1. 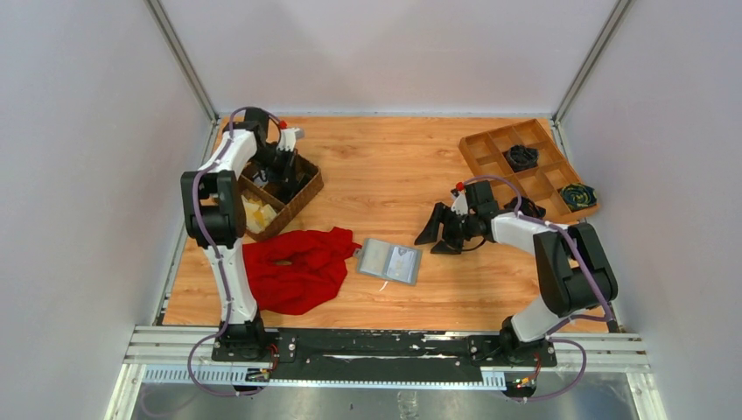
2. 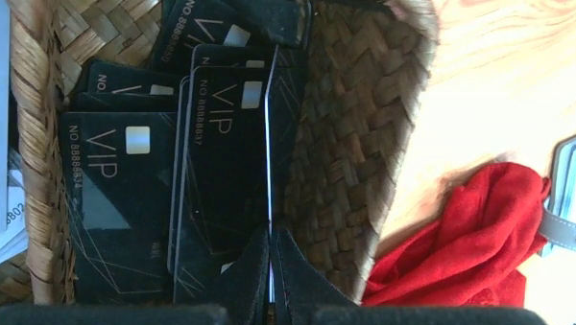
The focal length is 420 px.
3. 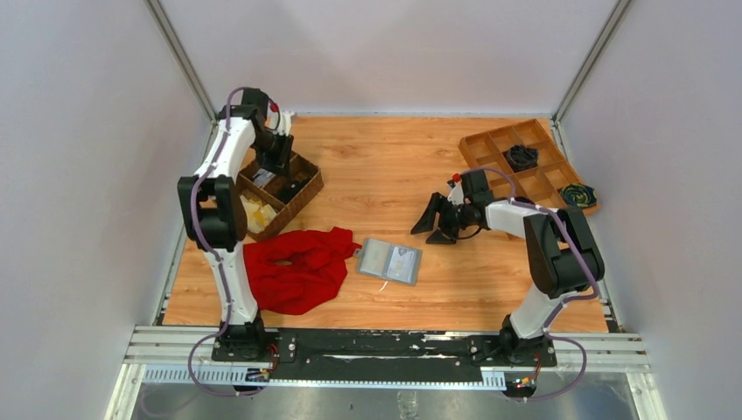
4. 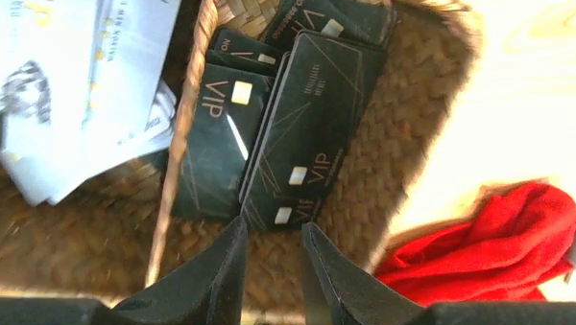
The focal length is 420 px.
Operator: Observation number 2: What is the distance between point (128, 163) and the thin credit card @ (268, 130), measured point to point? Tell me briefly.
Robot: A straight line from point (128, 163) to the thin credit card @ (268, 130) would be 6 cm long.
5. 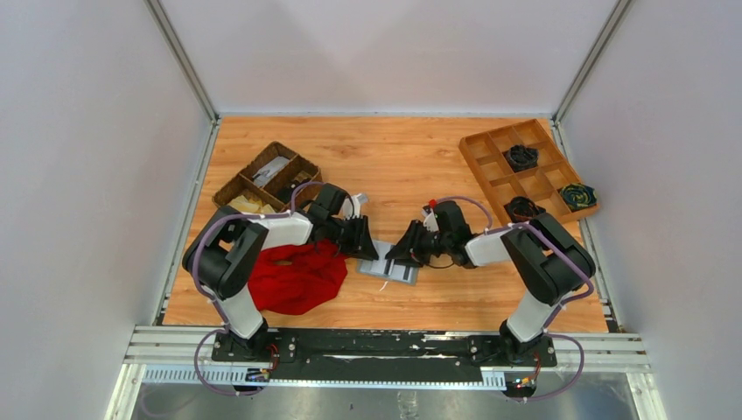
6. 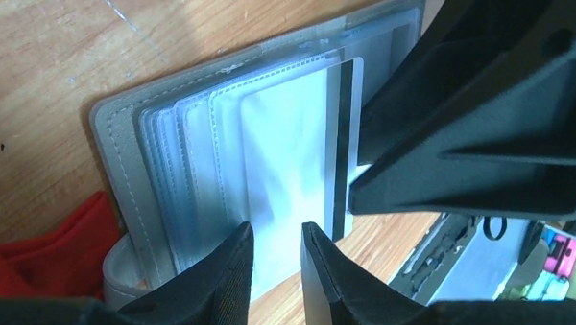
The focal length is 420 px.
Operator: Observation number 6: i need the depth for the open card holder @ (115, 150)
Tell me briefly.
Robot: The open card holder @ (115, 150) lies at roughly 11 cm from the camera.
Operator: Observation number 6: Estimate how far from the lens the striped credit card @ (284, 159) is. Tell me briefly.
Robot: Looking through the camera, the striped credit card @ (284, 159) is about 15 cm away.
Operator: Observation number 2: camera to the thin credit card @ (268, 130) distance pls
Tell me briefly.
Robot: Relative to the camera, the thin credit card @ (268, 130) sits at a depth of 16 cm.
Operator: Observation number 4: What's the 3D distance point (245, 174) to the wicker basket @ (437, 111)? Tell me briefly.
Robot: The distance separating point (245, 174) and the wicker basket @ (437, 111) is roughly 11 cm.
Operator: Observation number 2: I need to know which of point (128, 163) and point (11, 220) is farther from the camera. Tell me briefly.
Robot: Measured from the camera, the farther of point (128, 163) and point (11, 220) is point (128, 163).
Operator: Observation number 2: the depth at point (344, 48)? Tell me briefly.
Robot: The distance between the lens and point (344, 48) is 15 cm.
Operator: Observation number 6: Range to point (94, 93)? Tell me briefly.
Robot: The camera is separated from point (94, 93) by 10 cm.
